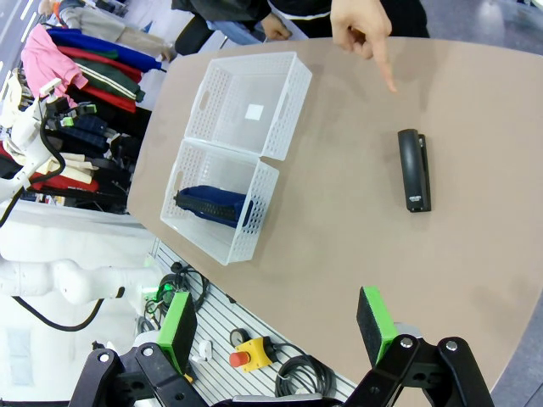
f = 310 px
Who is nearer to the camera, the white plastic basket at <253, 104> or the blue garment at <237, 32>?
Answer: the white plastic basket
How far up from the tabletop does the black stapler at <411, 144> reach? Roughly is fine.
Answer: approx. 6 centimetres
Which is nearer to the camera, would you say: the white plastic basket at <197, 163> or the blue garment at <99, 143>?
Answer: the white plastic basket
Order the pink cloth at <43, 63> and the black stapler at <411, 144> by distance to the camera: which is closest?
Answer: the black stapler
